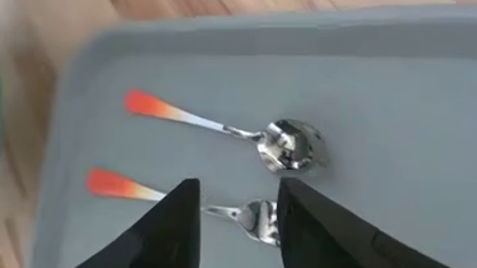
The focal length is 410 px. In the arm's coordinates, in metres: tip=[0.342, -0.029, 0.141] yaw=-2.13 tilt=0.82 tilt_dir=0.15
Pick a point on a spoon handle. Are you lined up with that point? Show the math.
Spoon handle: at (146, 105)
Spot straight below the gripper: (373, 210)
Gap right in the image ~ -0.160 m
Gap up in the image ~ 0.084 m
Image right, in the arm's axes = (cos(yaw), sin(yaw)) = (cos(-2.13), sin(-2.13)) = (-0.531, -0.848)
Image up, in the arm's axes = (-sin(yaw), cos(yaw)) = (0.848, -0.531)
Move = gap right * image right + gap up * image up = -0.160 * (-0.531, -0.848) + 0.084 * (0.848, -0.531) = (0.156, 0.091) m
Target = tip + move = (0.342, -0.029) + (0.156, 0.091) = (0.498, 0.062) m
Length of the move = sqrt(0.156**2 + 0.091**2) = 0.181 m
Lined up (within 0.02 m)? 0.181 >= 0.02, so no
